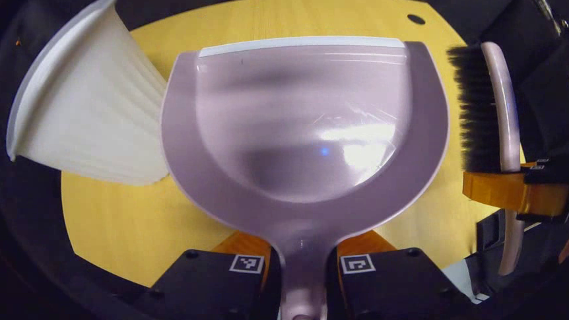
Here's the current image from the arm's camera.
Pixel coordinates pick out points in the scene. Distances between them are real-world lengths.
direct distance the spot at column 285, row 95–the spot at column 342, row 129: 0.052 m
depth of the spot at column 214, row 82: 0.153 m
the spot at column 338, row 103 ↔ the spot at column 214, row 82 distance: 0.102 m
range to the spot at column 268, row 94: 0.152 m
the spot at column 285, row 95 distance from viewpoint: 0.150 m
depth to the spot at column 338, row 103: 0.147 m
viewer distance to the spot at column 373, row 92: 0.142 m
